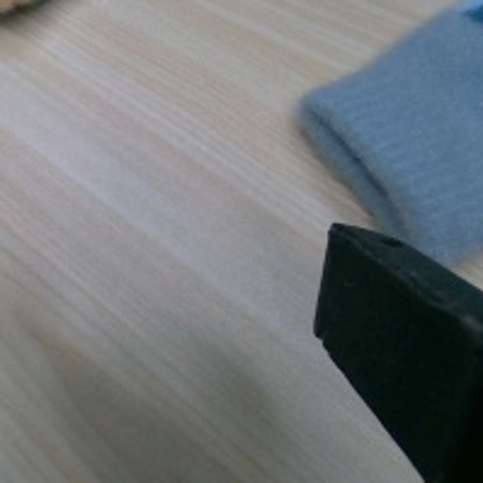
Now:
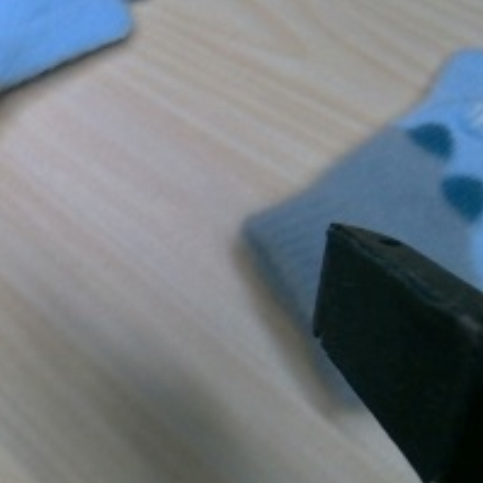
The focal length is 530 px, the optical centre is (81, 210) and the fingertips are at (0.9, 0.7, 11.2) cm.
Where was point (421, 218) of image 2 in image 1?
out of view
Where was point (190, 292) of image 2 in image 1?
[248, 171]
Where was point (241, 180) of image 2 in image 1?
[292, 71]
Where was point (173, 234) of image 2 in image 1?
[226, 119]
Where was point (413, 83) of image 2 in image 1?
out of view
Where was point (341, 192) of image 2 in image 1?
[400, 69]
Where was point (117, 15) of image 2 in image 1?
out of view
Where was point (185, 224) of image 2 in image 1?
[238, 110]
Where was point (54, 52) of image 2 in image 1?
out of view
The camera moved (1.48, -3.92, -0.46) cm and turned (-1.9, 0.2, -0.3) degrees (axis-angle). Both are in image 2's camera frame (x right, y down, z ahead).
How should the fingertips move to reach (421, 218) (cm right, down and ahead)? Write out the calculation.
Same point in image 1: out of view, so can't triangulate
Depth by eye ≈ 14.3 cm
Right of the camera = (x - centre x) · depth / focal length = (421 - 81) · 14.3 / 530 = 9.2 cm
Down from the camera = (y - centre y) · depth / focal length = (218 - 210) · 14.3 / 530 = 0.2 cm
Offset = (right, down, depth) - fingertips = (9.2, 0.2, 14.3) - (0.9, 0.7, 11.2) = (8.3, -0.5, 3.1) cm
Between the fingers? no
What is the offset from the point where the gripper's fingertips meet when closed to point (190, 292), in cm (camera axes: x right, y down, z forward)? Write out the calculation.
Same point in image 1: (248, 171)
Lens distortion: small
Corrected for the turn = (248, 171) rotated by (1.9, -0.2, 0.3) degrees = (247, 154)
Shift in y = 154 - 292 = -138 px
Pixels from centre = 154 - 210 = -56 px
Depth = (focal length · move down - pixels from centre · move ahead) / shift = (530 · (-3.92) - (-56) · (-0.46)) / (-138) = (-2077.6 - 25.76) / (-138) = -2103.36 / (-138) = 15.2 cm
Right of the camera = (x - centre x) · depth / focal length = (190 - 81) · 15.2 / 530 = 3.1 cm
Down from the camera = (y - centre y) · depth / focal length = (292 - 210) · 15.2 / 530 = 2.4 cm
Offset = (right, down, depth) - fingertips = (3.1, 2.4, 15.2) - (0.9, 0.7, 11.2) = (2.2, 1.7, 4.0) cm
Between the fingers? no
